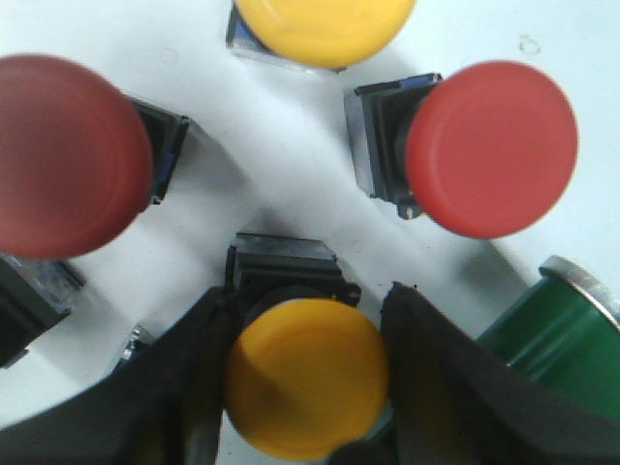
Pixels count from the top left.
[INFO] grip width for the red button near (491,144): 3.7 cm
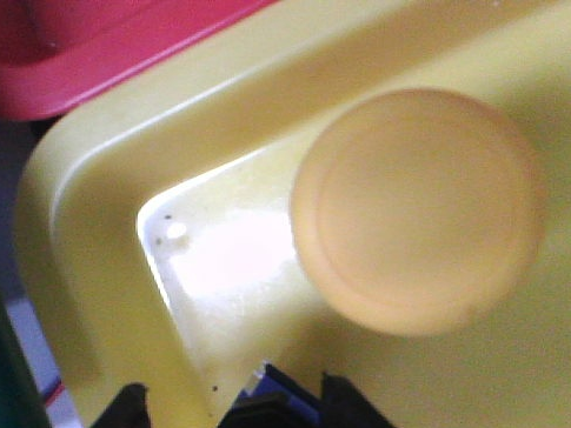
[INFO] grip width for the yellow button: 3.8 cm
